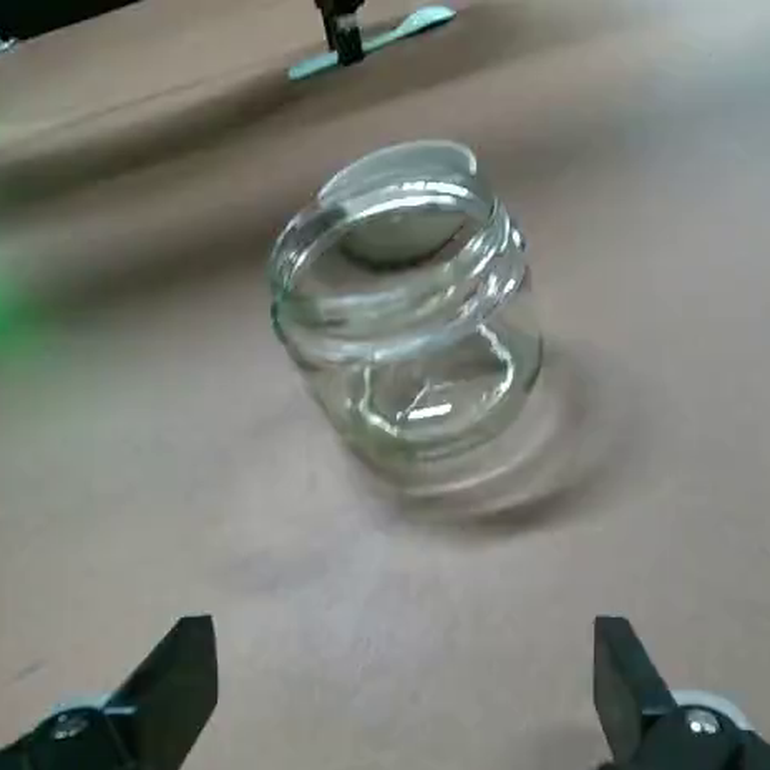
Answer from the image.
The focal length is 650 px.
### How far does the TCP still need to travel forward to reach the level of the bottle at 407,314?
3.7 centimetres more.

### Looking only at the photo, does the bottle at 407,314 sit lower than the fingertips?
No.

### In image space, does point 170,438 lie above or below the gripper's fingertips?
Point 170,438 appears above the gripper's fingertips in the frame.

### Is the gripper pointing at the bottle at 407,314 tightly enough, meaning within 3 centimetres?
no

